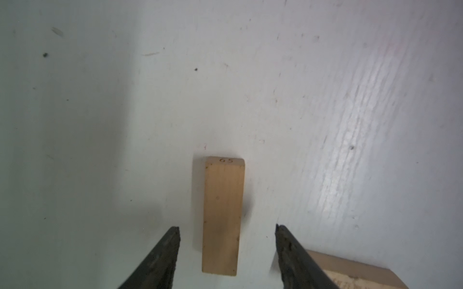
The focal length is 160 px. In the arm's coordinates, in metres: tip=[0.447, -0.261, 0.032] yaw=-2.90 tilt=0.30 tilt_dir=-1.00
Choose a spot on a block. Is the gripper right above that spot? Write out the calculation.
Block: at (224, 186)
Spot straight below the gripper: (231, 223)
Offset right in the image ≈ -0.004 m
Offset up in the image ≈ 0.025 m
Image right, in the arm's axes = (cos(yaw), sin(yaw)) = (cos(-2.90), sin(-2.90)) = (-0.971, -0.239)
Image up, in the arm's axes = (-sin(yaw), cos(yaw)) = (0.239, -0.971)
Move = offset right * image right + offset up * image up = -0.004 * (-0.971, -0.239) + 0.025 * (0.239, -0.971) = (0.010, -0.023) m
Goal = tip + move = (0.447, -0.261) + (0.010, -0.023) = (0.457, -0.284) m
Length of the move = sqrt(0.010^2 + (-0.023)^2) = 0.025 m
Lined up (within 0.02 m)? 0.025 >= 0.02, so no
